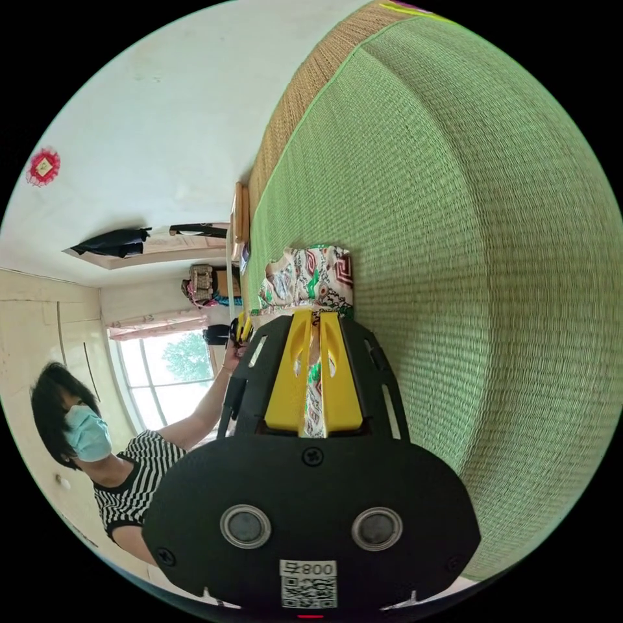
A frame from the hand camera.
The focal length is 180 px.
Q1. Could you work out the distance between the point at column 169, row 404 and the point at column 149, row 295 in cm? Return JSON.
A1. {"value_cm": 246}

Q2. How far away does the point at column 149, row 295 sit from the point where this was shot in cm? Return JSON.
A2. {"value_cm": 278}

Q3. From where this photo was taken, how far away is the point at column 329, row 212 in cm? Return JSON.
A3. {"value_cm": 28}

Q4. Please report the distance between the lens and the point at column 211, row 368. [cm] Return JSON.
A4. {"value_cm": 356}

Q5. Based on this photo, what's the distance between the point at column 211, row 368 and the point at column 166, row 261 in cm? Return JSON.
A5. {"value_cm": 242}

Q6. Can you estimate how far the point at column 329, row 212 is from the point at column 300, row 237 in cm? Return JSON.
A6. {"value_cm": 12}

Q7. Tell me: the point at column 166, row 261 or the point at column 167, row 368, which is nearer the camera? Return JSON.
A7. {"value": "point at column 166, row 261"}

